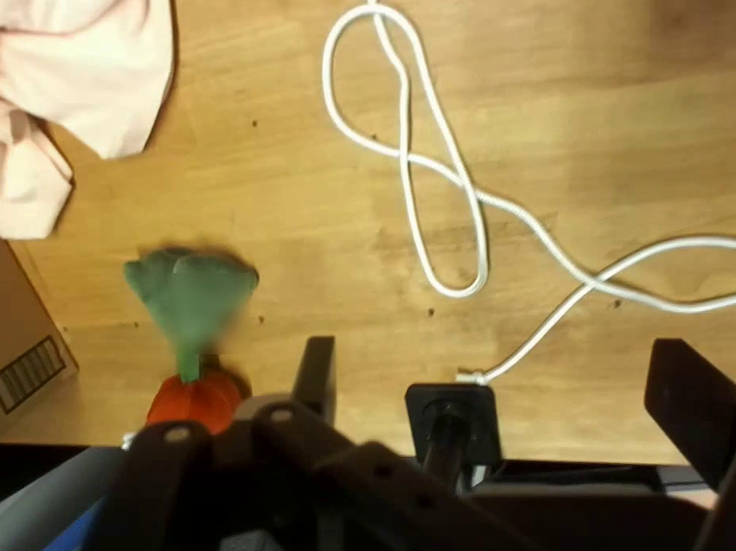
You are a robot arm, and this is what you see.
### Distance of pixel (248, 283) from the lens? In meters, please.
I'd say 0.503 m.

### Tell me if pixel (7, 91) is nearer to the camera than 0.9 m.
yes

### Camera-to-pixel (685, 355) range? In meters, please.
0.141 m, roughly.

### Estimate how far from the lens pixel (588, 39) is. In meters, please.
Roughly 0.353 m.

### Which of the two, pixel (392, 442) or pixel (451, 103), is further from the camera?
That would be pixel (392, 442).

